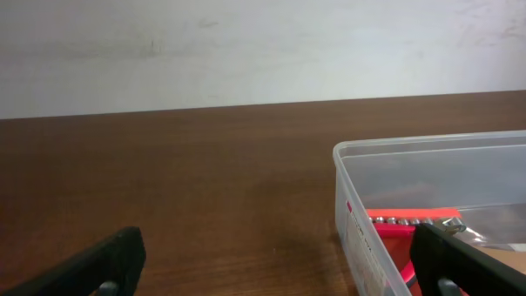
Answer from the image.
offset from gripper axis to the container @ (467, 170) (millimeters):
214 to the right, 100 down
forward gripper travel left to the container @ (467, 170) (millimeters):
202
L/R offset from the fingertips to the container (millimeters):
214 to the right
